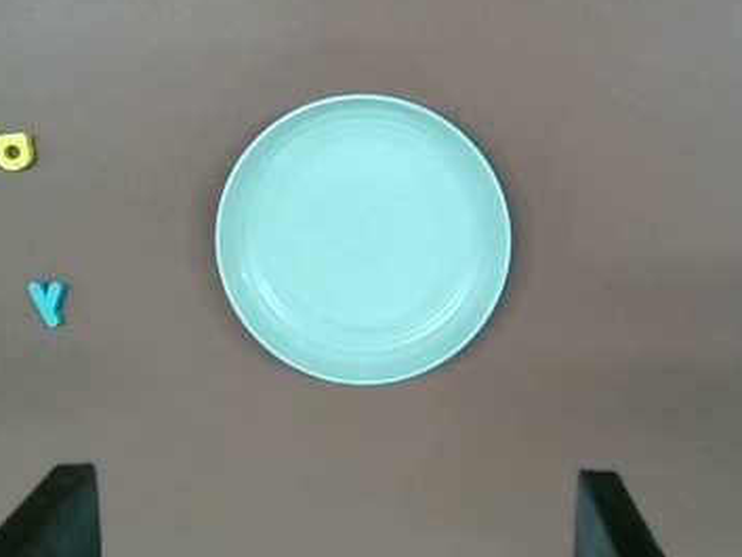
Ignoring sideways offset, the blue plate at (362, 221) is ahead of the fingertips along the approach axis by 0.405 m.
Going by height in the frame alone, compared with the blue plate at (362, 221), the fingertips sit lower.
